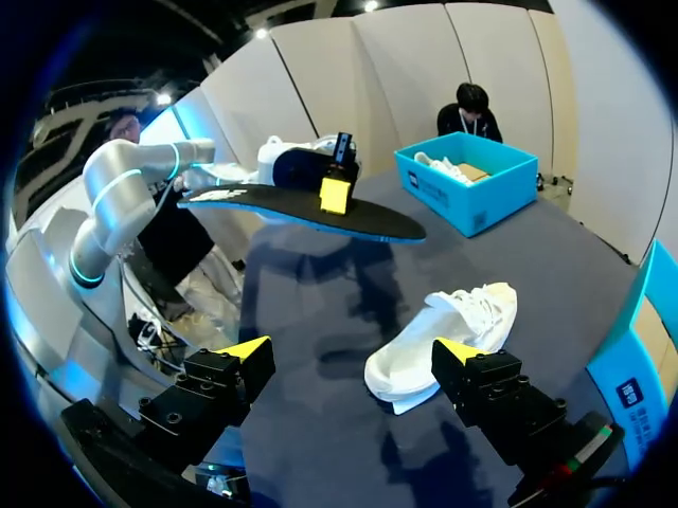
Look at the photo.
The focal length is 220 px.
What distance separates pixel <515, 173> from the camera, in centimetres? Roughly 41.0 centimetres from the viewpoint.
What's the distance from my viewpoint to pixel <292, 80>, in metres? Maybe 1.105 metres.
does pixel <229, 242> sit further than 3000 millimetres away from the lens nope
